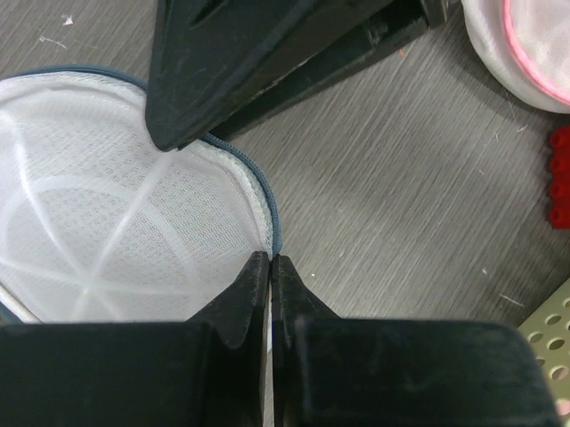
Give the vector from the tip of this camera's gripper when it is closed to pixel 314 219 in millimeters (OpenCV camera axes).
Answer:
(25, -15, 89)

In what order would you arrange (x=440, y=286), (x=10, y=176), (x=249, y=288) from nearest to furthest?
(x=249, y=288), (x=10, y=176), (x=440, y=286)

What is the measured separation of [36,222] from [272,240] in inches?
3.53

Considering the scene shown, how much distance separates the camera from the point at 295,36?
0.080 m

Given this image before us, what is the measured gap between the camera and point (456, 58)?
25.2 cm

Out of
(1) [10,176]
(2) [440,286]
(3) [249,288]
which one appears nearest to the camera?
(3) [249,288]

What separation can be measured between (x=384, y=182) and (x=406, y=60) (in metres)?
0.081

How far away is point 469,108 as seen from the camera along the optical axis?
0.820ft

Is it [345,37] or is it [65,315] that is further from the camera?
[65,315]

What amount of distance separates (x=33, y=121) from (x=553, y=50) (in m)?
0.256

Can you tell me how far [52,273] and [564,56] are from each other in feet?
0.905

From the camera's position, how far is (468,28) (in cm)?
23.0

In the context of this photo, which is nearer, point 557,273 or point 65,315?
point 65,315

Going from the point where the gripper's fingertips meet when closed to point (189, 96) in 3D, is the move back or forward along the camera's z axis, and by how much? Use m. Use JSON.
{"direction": "back", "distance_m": 0.047}

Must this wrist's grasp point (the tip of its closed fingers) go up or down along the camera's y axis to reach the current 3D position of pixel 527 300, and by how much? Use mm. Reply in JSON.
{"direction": "down", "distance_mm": 36}

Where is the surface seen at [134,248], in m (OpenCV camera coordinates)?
(-0.058, 0.014, 0.147)

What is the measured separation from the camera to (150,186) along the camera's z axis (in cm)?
14.1

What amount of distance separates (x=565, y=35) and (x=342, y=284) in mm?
184

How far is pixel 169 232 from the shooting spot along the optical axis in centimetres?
14.6

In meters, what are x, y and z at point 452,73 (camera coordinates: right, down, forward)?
(0.108, -0.091, 0.251)

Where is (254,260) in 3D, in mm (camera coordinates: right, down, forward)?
(-11, 16, 132)

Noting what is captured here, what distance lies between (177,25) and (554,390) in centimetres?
21.4

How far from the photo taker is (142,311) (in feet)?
0.507

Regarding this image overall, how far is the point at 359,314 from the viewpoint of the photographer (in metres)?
0.236

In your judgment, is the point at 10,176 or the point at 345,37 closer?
the point at 345,37

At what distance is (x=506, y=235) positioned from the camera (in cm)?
24.6

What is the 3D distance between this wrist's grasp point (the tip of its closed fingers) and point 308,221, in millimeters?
92
